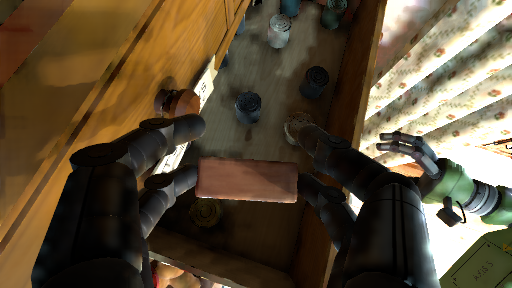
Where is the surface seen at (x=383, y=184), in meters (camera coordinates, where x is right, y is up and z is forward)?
(0.048, -0.015, 0.075)

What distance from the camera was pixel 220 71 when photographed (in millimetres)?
548

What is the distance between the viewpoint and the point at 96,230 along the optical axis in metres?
0.045

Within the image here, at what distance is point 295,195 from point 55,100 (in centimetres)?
13.9

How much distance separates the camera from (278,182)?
13.7cm

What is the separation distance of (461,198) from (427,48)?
1.858ft

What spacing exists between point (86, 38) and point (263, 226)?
16.71 inches

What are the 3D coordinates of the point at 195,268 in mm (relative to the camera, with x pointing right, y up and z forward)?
(-83, -172, 279)

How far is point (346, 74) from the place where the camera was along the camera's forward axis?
48.7 cm

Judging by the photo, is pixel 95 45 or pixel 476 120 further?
pixel 476 120

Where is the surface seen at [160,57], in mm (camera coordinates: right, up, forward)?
(-92, 83, 195)

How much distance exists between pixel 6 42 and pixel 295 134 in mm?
440

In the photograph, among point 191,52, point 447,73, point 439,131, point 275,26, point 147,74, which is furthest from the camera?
point 439,131

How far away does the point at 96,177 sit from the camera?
61 millimetres

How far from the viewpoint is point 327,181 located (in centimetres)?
37.3

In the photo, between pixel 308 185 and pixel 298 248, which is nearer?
pixel 308 185

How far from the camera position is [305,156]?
0.491 metres

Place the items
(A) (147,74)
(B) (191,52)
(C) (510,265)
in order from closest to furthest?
(A) (147,74) → (B) (191,52) → (C) (510,265)

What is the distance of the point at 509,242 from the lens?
1.079 ft

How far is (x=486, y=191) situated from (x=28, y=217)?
56.5 cm

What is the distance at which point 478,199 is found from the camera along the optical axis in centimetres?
33.6

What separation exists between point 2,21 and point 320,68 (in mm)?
510

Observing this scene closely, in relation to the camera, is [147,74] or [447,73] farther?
[447,73]
